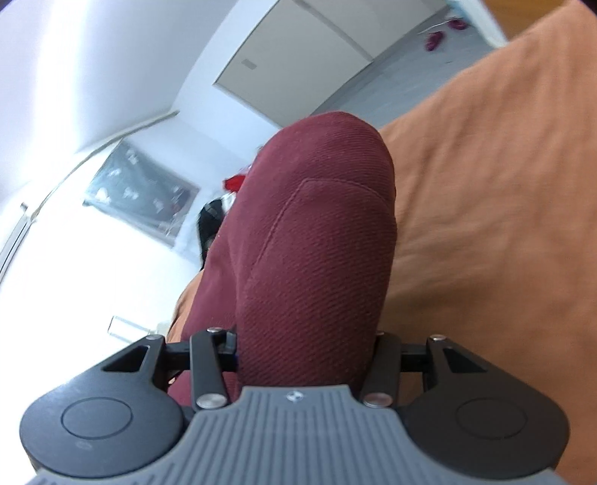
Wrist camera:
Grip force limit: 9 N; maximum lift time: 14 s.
What's the distance from my viewpoint to the orange bed near 496,210?
0.22 meters
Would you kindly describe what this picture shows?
A gripper with dark pads holds a bunched piece of maroon fabric beside a large orange cloth-covered surface, in a pale room that appears tilted.
Tell me if the surface at 319,80 is beyond 1 meter from the camera.
Yes
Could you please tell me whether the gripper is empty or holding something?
The gripper is holding something between its jaws.
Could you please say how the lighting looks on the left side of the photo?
Very bright and overexposed
Given the surface at 145,232 and the surface at 262,106, return the one closer to the camera.
The surface at 145,232
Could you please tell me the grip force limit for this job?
9 N
